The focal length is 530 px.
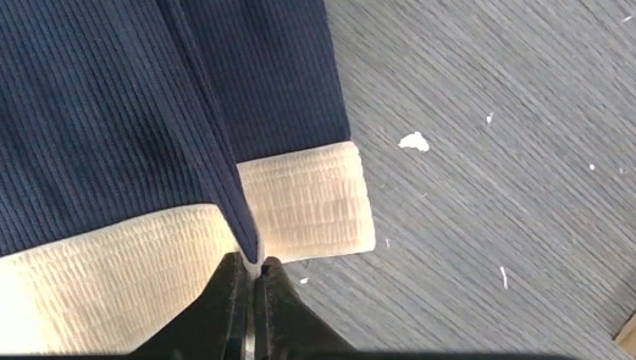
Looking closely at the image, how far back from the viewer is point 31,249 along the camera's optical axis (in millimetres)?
136

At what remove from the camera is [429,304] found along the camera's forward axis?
0.204 metres

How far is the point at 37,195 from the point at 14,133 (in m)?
0.018

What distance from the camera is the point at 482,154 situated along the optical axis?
0.637ft

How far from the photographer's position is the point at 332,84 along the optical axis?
17.0 cm

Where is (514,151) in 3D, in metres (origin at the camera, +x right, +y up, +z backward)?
(0.069, 0.010, -0.196)

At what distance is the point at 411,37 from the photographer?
0.180m

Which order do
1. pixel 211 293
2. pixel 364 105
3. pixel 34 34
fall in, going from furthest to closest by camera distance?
pixel 364 105
pixel 34 34
pixel 211 293

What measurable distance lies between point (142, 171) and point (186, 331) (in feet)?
0.221

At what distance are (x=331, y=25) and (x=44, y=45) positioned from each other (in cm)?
8.7

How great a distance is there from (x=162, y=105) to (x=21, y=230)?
0.051m

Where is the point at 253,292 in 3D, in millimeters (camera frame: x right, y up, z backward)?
(-15, -25, -116)

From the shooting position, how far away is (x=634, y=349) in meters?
0.212

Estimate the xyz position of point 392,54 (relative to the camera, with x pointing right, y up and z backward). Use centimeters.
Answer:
(2.4, 4.1, -18.0)

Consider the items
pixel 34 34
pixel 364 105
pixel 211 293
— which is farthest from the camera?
pixel 364 105

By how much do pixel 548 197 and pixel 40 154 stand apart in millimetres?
172

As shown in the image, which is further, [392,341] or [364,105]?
[392,341]

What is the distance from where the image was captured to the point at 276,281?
120 millimetres

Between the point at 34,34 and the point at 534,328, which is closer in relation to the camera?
the point at 34,34

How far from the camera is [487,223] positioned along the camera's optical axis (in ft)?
0.658

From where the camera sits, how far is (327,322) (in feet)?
0.651

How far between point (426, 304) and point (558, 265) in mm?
52

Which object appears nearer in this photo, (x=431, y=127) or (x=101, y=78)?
(x=101, y=78)
